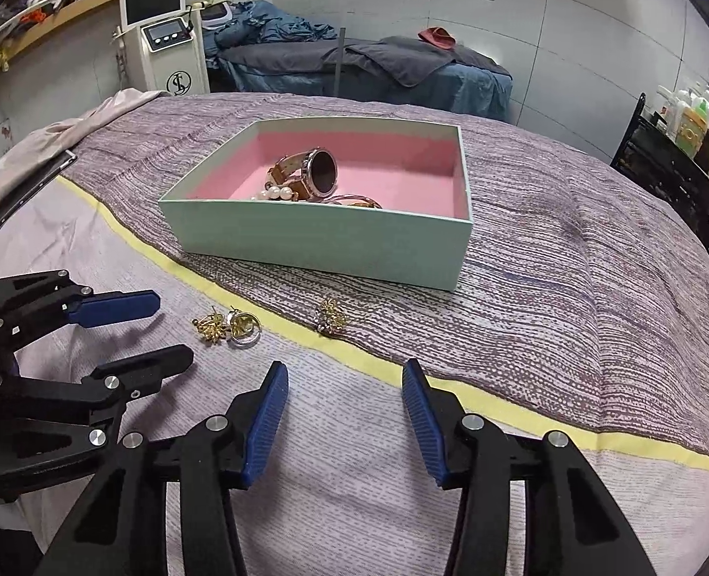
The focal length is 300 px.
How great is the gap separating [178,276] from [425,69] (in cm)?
81.6

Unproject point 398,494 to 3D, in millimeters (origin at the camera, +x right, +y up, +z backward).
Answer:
(18, -81, -96)

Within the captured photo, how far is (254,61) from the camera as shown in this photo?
3.642 feet

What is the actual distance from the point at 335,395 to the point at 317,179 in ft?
0.537

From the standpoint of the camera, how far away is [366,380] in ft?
0.438

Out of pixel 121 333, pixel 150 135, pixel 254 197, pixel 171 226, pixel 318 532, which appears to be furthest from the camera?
pixel 150 135

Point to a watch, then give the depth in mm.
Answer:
[319, 172], 222 mm

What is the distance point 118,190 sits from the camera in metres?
0.247

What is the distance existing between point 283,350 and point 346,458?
0.206 feet

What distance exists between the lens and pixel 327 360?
0.141m

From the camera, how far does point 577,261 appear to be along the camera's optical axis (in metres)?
0.173

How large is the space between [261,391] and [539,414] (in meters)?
0.124

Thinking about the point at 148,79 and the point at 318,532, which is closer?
the point at 318,532

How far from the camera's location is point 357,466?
106mm

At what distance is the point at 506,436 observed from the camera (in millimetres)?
71

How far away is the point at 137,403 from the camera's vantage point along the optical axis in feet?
0.393

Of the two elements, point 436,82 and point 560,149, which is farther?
point 436,82

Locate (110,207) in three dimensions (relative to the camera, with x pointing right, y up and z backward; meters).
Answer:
(-0.256, 0.086, -0.228)
